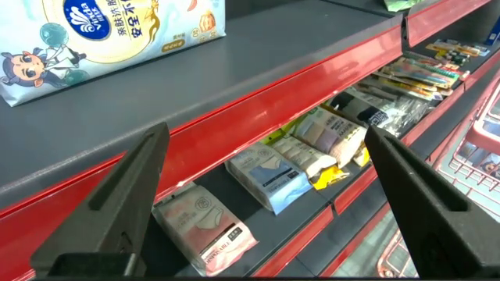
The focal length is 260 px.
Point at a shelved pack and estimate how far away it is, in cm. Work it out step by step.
Position in the image: (208, 234)
Endpoints: (178, 247), (226, 208)
Size in the image = √((226 − 178)² + (247 − 208)²) = 62 px
Physical size ≈ 12.1 cm
Depth = focal length × physical size / size in the image = 260 × 12.1 / 62 = 50.7 cm
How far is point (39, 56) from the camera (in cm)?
18.4
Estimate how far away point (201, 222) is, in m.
0.532
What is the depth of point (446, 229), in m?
0.077
